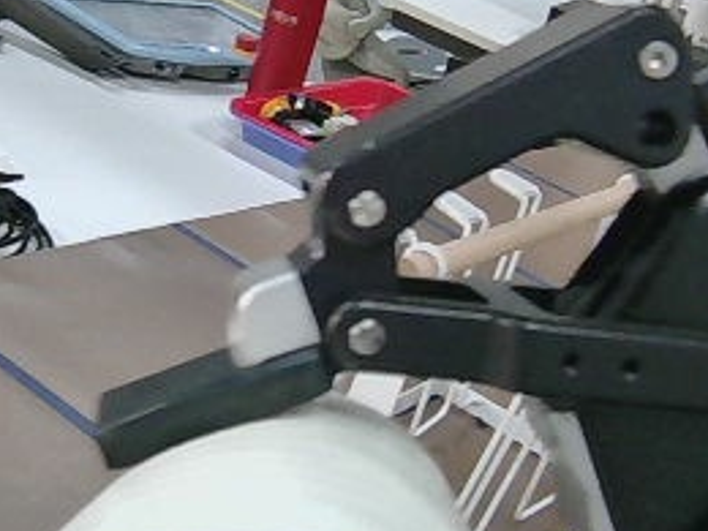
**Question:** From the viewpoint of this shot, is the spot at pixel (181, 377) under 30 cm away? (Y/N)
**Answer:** Y

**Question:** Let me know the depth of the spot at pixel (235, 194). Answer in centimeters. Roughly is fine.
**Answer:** 118 cm

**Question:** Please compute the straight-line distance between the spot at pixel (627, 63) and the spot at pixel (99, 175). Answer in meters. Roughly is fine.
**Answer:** 0.98 m

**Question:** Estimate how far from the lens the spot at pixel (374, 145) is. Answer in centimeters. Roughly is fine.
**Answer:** 18 cm

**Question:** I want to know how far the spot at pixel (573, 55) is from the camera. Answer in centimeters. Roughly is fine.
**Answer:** 19 cm

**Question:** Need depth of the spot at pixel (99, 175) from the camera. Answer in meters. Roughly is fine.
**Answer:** 1.13 m

